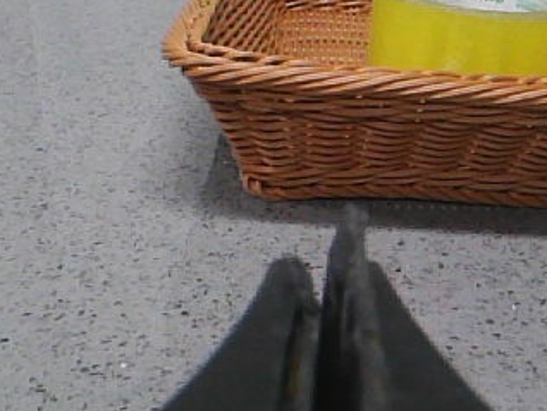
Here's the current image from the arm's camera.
Q: Depth to pixel (x=356, y=346), please. Round it. Use a full sentence.
A: Seen from the camera, pixel (x=356, y=346) lies at a depth of 9cm.
Q: Depth to pixel (x=377, y=153), please. Round it. Use a full sentence.
A: Seen from the camera, pixel (x=377, y=153) lies at a depth of 33cm.
Q: Depth to pixel (x=508, y=50), please. Round it. Use a full sentence.
A: Seen from the camera, pixel (x=508, y=50) lies at a depth of 39cm.
Q: Depth to pixel (x=30, y=318), please. Round it. Use a full sentence.
A: Seen from the camera, pixel (x=30, y=318) lies at a depth of 28cm.
Q: Depth to pixel (x=398, y=128), please. Round it. Use a full sentence.
A: Seen from the camera, pixel (x=398, y=128) lies at a depth of 31cm.
